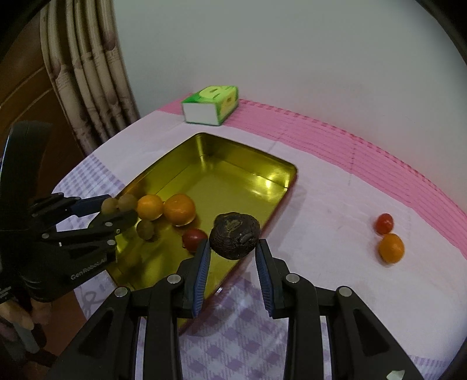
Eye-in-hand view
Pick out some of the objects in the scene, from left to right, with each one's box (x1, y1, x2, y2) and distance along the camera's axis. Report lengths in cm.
gold metal tray: [107, 133, 297, 298]; 28.1 cm
orange fruit: [136, 194, 163, 220]; 21.5 cm
orange fruit: [163, 194, 196, 226]; 20.8 cm
red cherry tomato: [182, 228, 208, 253]; 18.9 cm
green tissue box: [182, 86, 239, 126]; 35.2 cm

